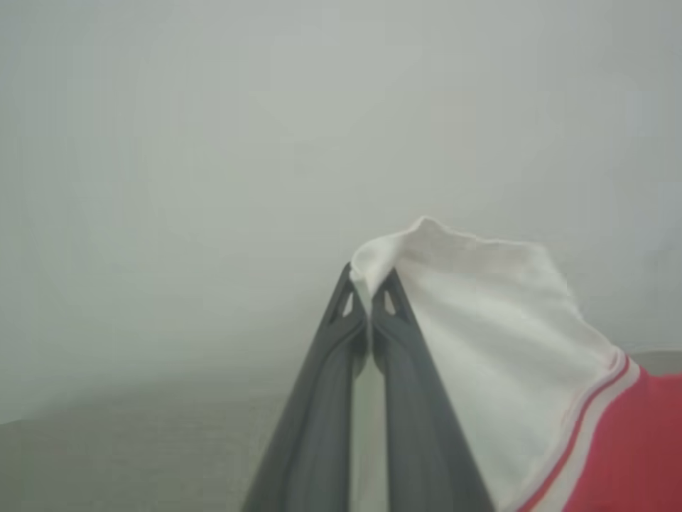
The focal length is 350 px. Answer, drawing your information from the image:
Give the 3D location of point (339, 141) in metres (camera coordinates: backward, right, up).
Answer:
(-0.486, -0.002, 0.161)

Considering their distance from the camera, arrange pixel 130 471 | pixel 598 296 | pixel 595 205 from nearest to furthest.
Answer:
1. pixel 130 471
2. pixel 595 205
3. pixel 598 296

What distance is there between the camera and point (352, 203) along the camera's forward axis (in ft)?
1.712

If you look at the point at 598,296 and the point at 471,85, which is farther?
the point at 598,296

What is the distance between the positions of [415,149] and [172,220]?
36.1cm

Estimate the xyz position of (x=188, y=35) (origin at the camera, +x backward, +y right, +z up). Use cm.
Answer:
(-42.8, -18.4, 26.6)

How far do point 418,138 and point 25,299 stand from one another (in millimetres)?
623

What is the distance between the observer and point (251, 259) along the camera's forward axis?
546 mm

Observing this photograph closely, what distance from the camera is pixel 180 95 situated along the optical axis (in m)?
0.452

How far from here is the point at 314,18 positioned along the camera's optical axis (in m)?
0.430

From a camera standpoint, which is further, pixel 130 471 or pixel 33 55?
pixel 33 55

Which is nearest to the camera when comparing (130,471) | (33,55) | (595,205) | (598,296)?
(130,471)

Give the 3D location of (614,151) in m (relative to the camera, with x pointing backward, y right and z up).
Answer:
(-0.522, 0.457, 0.175)

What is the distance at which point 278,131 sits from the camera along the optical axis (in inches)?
18.76

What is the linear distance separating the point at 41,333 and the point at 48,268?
0.381ft

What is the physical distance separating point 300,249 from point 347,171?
13.9cm

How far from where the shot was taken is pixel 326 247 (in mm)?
546

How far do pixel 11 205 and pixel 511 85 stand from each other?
2.332 ft

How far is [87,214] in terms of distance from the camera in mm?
505

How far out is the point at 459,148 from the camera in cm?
50.2

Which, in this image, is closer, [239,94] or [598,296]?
[239,94]

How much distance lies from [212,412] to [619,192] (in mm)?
715

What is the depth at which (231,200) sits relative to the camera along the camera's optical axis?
0.508 metres
